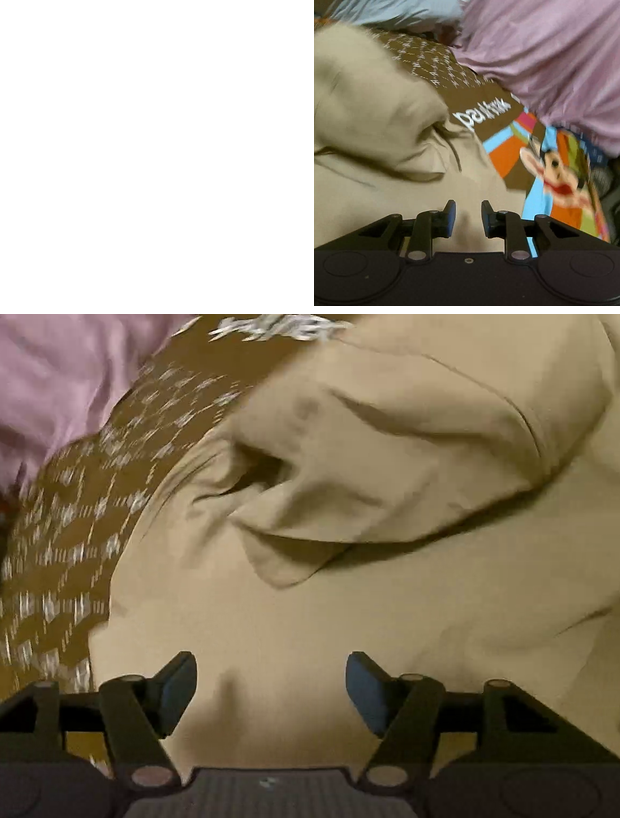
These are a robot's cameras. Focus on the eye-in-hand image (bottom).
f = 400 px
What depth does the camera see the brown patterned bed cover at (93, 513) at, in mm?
about 401 millimetres
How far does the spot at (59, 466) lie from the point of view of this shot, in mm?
about 614 millimetres
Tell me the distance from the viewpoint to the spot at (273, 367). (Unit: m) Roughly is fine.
about 0.39 metres
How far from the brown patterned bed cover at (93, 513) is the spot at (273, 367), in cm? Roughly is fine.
about 26 centimetres
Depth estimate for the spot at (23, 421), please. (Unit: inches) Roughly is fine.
about 32 inches
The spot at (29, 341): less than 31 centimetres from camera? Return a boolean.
false
